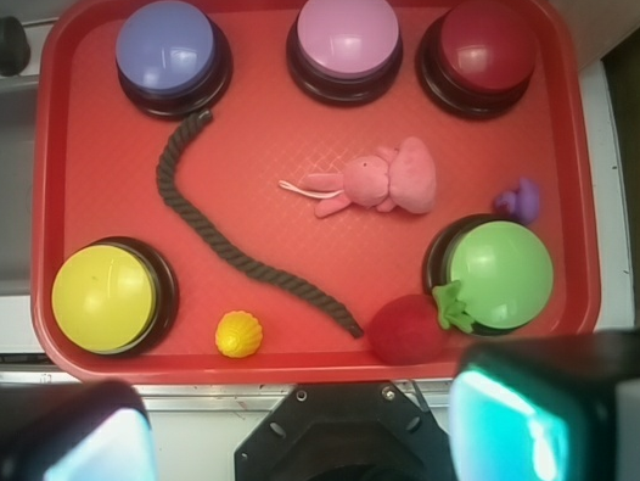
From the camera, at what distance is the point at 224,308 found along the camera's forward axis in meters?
0.287

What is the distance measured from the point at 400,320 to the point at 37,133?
0.963ft

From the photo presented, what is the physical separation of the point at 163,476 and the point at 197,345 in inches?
3.88

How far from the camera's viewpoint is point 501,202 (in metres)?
0.288

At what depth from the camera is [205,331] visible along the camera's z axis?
0.934 ft

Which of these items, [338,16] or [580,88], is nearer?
[338,16]

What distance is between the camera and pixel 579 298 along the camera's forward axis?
11.40 inches

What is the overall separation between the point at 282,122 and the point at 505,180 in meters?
0.172

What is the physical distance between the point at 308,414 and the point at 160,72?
25.5cm

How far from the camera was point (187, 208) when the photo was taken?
0.289 m

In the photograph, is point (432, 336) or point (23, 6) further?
point (23, 6)

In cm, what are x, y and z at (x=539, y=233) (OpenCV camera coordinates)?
(16.4, -0.6, 30.0)

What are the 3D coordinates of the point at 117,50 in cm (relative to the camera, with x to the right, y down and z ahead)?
(-14.0, -13.3, 27.1)

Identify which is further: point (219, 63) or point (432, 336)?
point (219, 63)

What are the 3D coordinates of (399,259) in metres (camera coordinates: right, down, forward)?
(0.058, 0.014, 0.294)

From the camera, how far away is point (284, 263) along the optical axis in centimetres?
29.1

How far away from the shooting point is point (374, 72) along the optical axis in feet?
0.931

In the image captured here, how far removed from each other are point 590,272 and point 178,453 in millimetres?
327

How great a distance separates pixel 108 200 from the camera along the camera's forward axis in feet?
0.963

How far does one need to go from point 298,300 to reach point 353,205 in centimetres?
8.0

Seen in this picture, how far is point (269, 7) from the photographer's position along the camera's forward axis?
0.314 m
